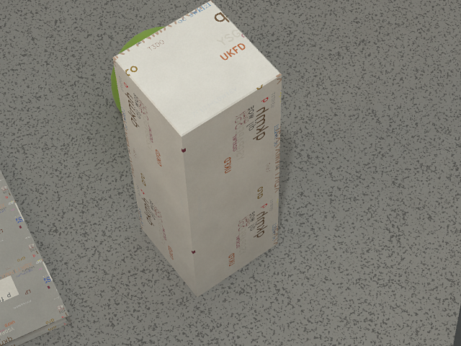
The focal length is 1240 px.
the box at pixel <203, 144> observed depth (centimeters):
67.9
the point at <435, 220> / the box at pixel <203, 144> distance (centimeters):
23.7
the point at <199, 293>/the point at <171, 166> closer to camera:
point at <171, 166>
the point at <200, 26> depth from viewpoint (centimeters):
69.6
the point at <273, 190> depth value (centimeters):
77.9
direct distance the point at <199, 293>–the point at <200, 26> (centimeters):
20.5
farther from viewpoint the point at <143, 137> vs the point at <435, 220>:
point at <435, 220>
